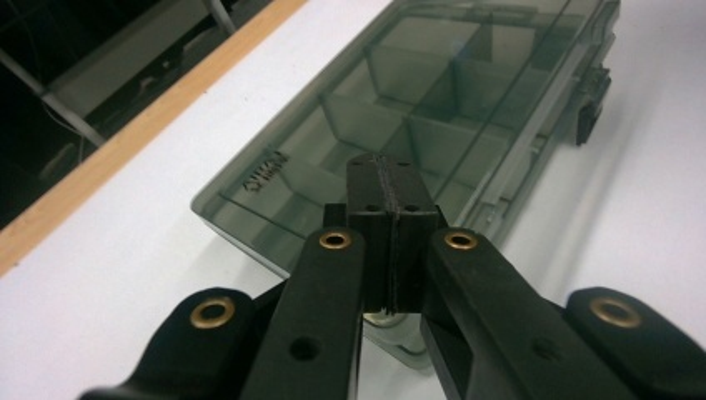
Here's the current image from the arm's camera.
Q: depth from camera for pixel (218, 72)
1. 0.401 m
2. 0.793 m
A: 1.
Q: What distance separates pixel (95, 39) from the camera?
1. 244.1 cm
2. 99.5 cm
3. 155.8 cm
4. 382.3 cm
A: 3.
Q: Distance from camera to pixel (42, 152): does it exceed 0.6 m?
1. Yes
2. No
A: 1.
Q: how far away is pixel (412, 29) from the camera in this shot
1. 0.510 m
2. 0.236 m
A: 2.
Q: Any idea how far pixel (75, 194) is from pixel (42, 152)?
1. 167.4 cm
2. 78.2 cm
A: 1.
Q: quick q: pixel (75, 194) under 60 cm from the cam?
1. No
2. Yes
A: 2.
